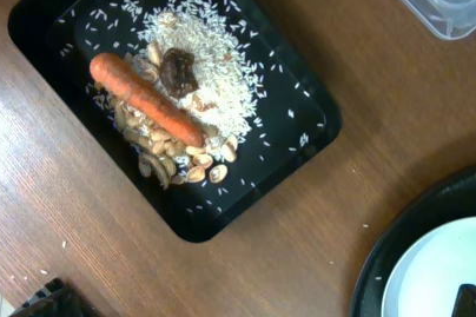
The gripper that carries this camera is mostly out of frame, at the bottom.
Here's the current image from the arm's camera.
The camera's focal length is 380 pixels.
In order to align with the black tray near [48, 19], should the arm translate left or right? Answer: left
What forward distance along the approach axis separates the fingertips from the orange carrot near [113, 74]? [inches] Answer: 10.7
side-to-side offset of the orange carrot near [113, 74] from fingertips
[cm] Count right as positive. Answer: -14.0
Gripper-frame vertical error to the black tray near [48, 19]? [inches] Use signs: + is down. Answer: -1.7
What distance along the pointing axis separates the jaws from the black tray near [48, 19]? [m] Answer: 0.319
